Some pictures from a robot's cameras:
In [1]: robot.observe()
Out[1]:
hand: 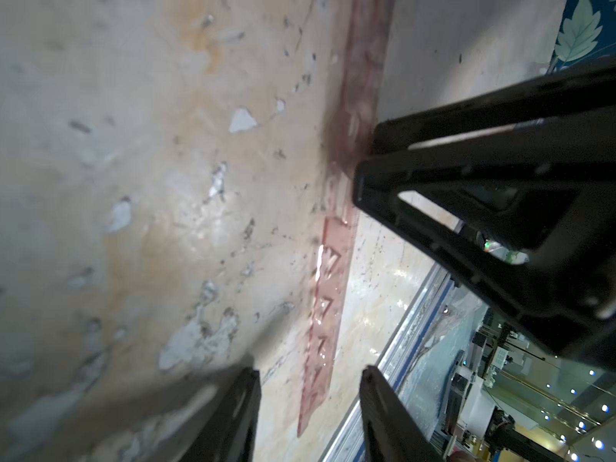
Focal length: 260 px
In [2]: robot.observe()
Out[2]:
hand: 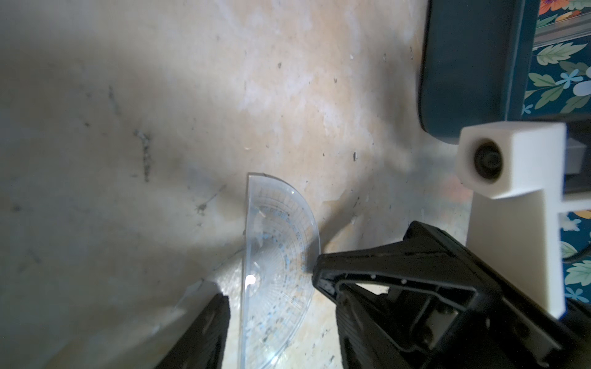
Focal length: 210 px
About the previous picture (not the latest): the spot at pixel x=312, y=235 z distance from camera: 0.10 m.
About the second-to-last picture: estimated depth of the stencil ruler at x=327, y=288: 0.12 m.
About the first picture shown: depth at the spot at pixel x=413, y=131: 0.09 m.
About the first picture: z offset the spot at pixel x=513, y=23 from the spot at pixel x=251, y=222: 0.14 m.
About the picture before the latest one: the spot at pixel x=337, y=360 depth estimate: 0.15 m.
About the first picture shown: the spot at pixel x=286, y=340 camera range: 0.11 m.
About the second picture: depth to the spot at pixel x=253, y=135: 0.09 m.
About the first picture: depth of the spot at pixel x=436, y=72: 0.13 m.
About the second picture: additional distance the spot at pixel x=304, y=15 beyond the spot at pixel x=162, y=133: 0.03 m.
